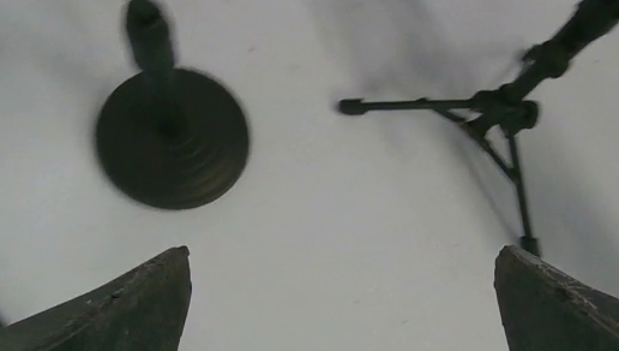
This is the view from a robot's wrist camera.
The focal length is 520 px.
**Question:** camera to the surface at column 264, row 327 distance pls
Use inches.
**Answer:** 14.0 in

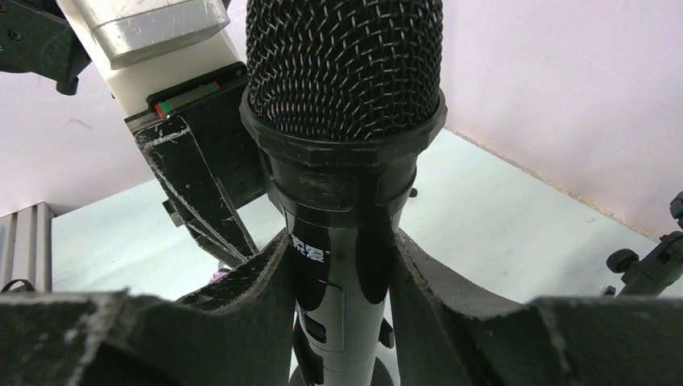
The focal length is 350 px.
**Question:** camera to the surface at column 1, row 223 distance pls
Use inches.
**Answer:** 23.1 in

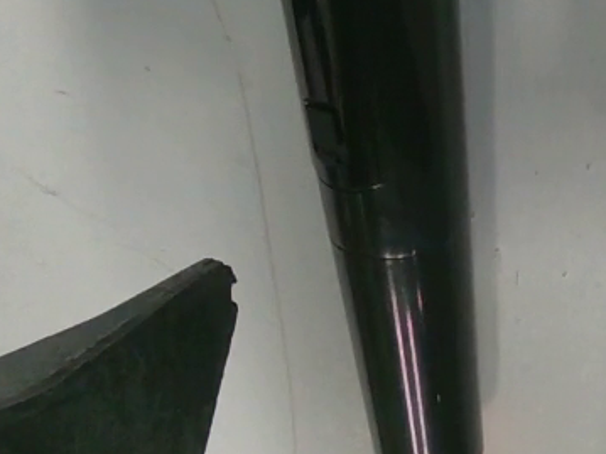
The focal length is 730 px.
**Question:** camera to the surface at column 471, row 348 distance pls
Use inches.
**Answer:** 7.7 in

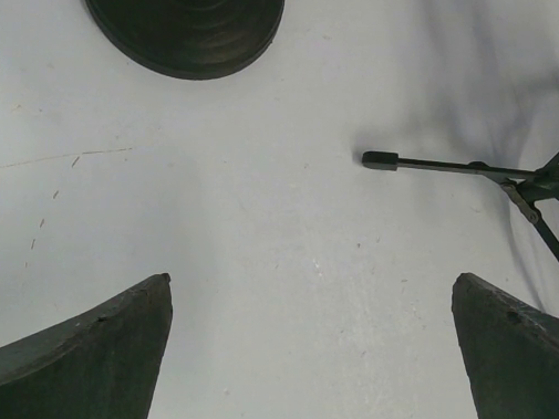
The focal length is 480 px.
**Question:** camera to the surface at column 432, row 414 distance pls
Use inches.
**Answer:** 11.3 in

